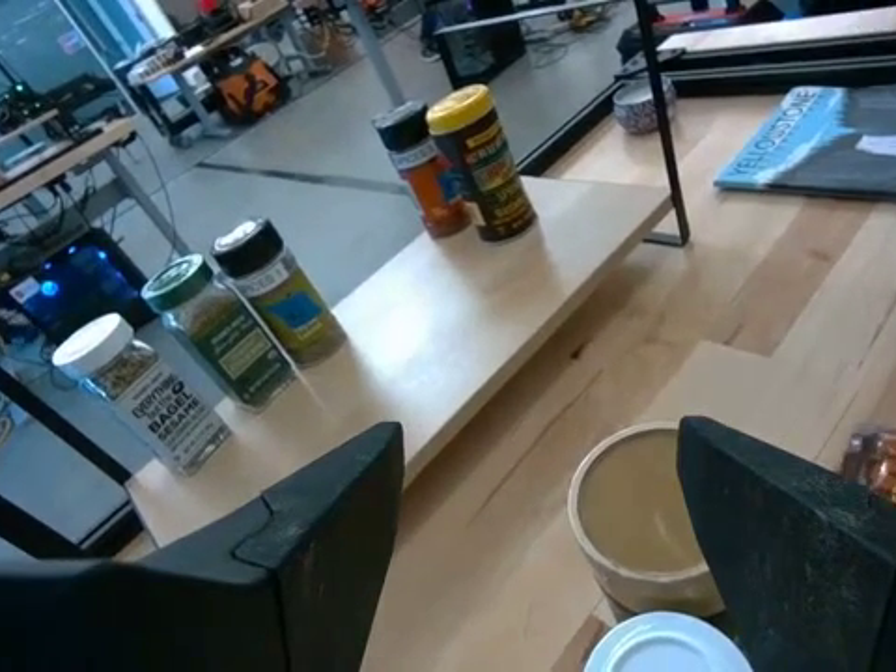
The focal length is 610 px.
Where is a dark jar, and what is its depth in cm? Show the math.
Pixel: (280, 290)
Opposite edges: (234, 229), (319, 357)
Size in pixels = sqrt((319 - 234)^2 + (357 - 229)^2) = 154 px
True size ≈ 10.5 cm
Distance from the camera = focal length * true size / size in pixels = 610 * 10.5 / 154 = 41.6 cm
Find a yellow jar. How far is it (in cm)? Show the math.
Pixel: (488, 159)
Opposite edges: (453, 93), (506, 238)
Size in pixels = sqrt((506 - 453)^2 + (238 - 93)^2) = 154 px
True size ≈ 11.3 cm
Distance from the camera = focal length * true size / size in pixels = 610 * 11.3 / 154 = 44.8 cm
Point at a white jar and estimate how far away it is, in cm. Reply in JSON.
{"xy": [139, 389], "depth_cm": 37.0}
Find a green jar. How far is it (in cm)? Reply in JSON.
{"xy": [217, 327], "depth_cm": 39.5}
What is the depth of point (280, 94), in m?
5.611
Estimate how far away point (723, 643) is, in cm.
15.5
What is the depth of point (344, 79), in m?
5.248
